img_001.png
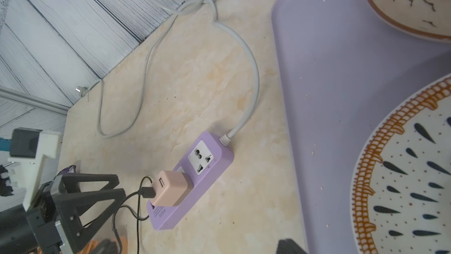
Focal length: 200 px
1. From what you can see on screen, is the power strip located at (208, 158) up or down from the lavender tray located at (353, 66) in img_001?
Down
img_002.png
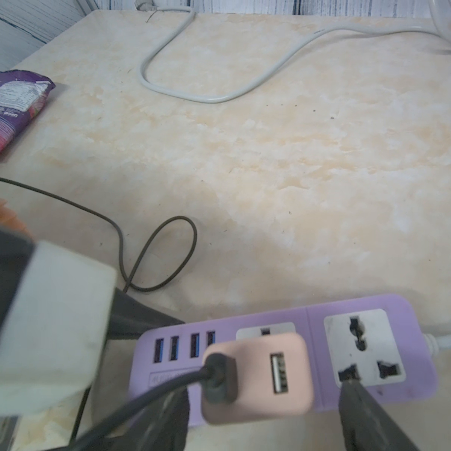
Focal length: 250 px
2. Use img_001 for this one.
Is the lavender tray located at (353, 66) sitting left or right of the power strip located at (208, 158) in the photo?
Right
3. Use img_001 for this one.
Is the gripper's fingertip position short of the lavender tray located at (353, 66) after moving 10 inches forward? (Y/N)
N
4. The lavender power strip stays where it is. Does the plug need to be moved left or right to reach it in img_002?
Left
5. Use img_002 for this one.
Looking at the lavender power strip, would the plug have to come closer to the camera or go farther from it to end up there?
Farther
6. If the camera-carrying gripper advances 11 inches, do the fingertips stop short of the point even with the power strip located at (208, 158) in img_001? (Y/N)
N
